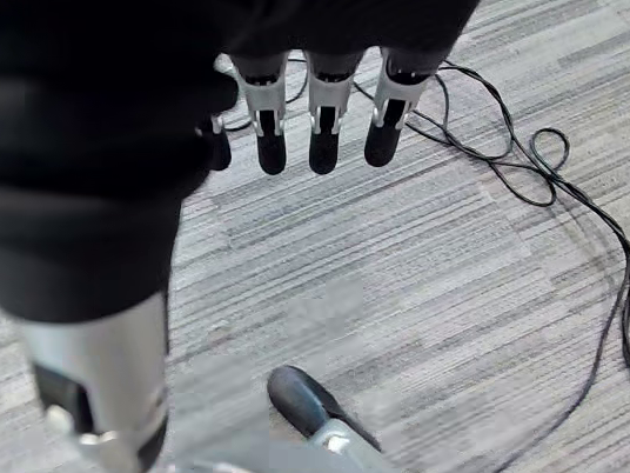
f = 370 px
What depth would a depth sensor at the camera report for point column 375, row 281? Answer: 56.2 cm
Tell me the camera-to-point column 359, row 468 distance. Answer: 26.3 cm
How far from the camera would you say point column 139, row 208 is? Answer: 9.2 cm
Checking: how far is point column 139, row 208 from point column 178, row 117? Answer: 2.4 cm
